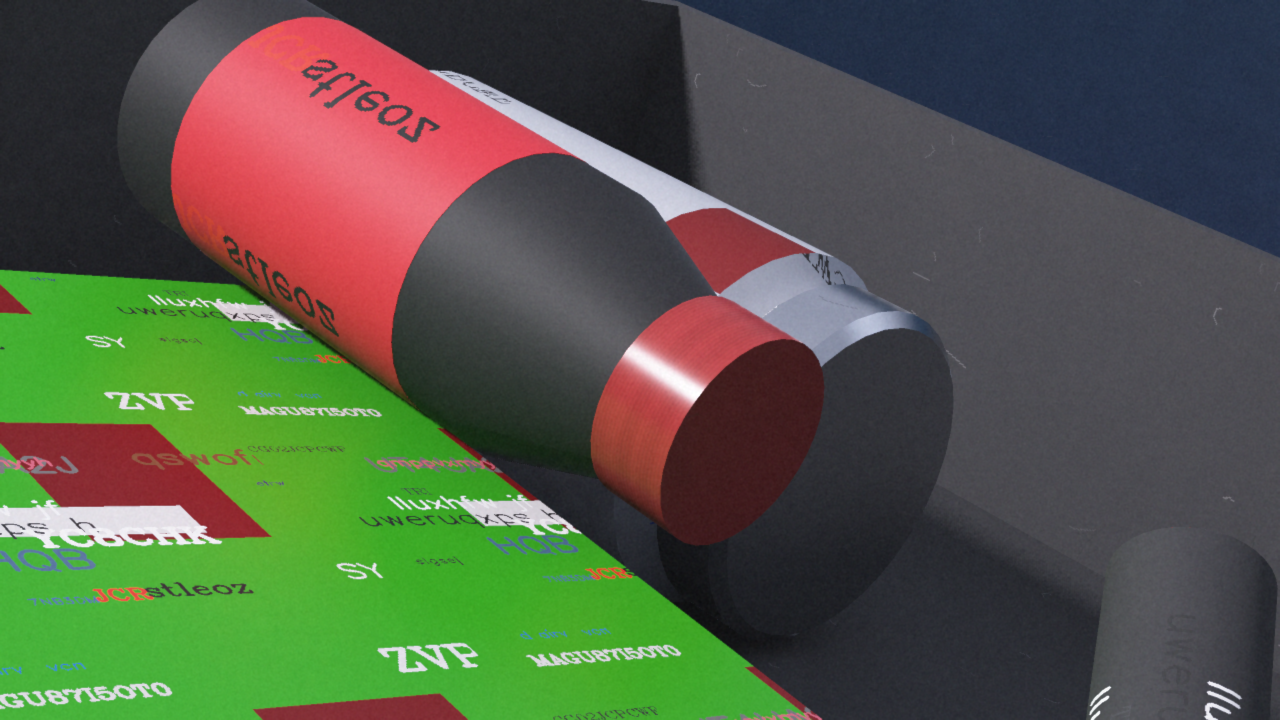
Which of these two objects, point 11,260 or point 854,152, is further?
point 854,152

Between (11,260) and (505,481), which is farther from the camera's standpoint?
(11,260)

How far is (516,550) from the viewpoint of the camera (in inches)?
10.71

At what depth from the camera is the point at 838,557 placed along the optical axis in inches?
13.96

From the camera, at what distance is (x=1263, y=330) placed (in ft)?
1.38

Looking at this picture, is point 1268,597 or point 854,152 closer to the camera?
point 1268,597

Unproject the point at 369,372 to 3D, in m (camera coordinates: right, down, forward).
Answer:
(-0.039, 0.002, 0.314)

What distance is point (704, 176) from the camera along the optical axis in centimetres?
51.0

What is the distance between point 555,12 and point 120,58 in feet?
0.36

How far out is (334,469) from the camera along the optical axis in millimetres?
280

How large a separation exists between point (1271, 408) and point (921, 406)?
0.10 m

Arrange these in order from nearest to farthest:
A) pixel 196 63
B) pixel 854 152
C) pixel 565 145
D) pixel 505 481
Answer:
pixel 505 481
pixel 196 63
pixel 565 145
pixel 854 152

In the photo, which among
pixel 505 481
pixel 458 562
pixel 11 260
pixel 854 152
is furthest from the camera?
pixel 854 152

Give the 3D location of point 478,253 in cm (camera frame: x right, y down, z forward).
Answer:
(-2.1, -1.4, 28.9)

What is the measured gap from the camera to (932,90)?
4.12 m

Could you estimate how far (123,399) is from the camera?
28.1 cm

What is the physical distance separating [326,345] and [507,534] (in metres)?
0.06

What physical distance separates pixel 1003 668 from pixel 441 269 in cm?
14.1

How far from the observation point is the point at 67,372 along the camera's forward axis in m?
0.28

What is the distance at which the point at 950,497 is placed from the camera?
463mm

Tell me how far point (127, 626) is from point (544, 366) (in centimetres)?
7.8

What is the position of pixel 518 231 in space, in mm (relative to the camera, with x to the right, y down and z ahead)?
(-16, -17, 289)

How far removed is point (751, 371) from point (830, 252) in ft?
0.69
